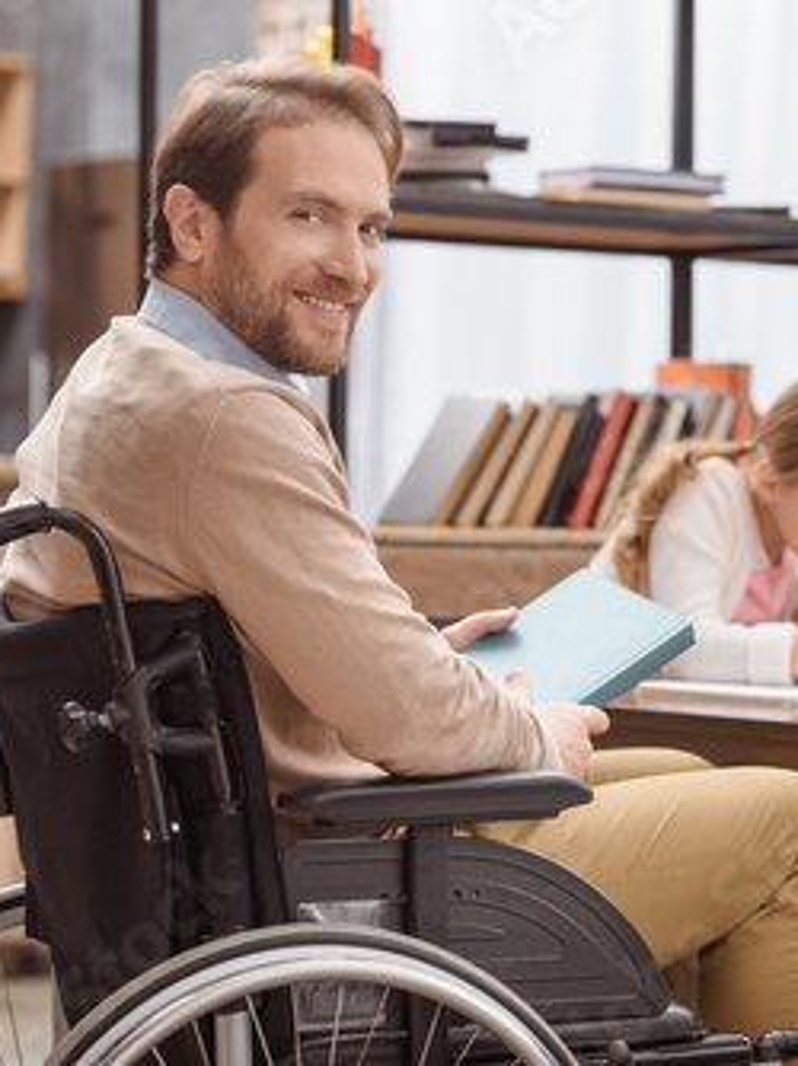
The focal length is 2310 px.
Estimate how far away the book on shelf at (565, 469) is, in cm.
353.1
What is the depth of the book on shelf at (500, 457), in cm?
349.0
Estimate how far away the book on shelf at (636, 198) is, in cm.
358.4
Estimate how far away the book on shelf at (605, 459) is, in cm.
353.7
